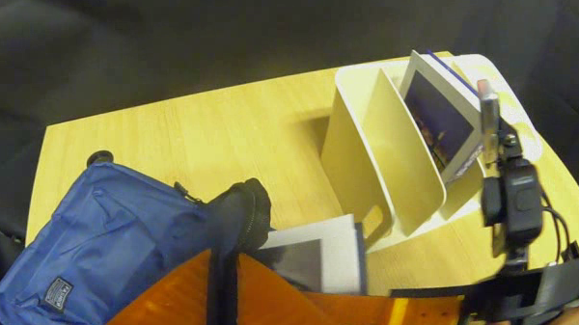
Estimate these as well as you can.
Q1. How far does the pale wooden table seen at (215, 133) lie from the point of view of this shot?
A1. About 57.0 centimeters

Q2. Give a pixel on a cream plastic bookshelf, and its distance along the optical axis in cm.
A2. (384, 151), 49.3 centimeters

Q3. Let me check the distance from the spot at (126, 320) to the spot at (286, 23).
A3. About 56.0 centimeters

